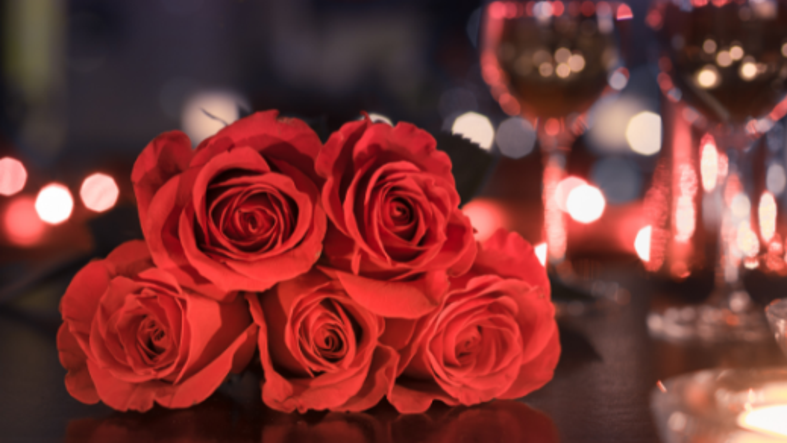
The span of the red rose near [147, 336] from edge to edge is 6.3 centimetres.
The maximum extent of the wine glass stem near [731, 237] is roughly 7.5 centimetres.
The distance separating the bouquet of red roses near [308, 281] and the wine glass stem near [731, 237] is roughly 26.2 centimetres.
